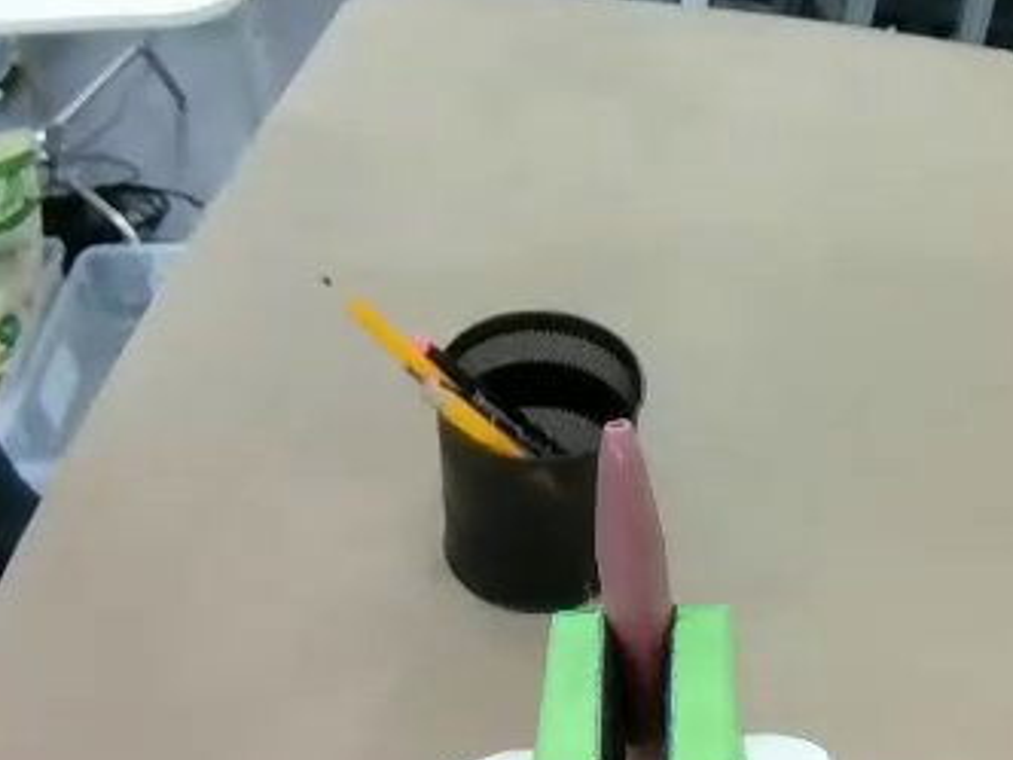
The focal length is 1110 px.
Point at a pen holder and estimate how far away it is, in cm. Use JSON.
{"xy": [520, 514], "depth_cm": 42.0}
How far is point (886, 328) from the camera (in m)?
0.617
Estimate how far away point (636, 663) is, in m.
0.142
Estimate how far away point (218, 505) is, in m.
0.491
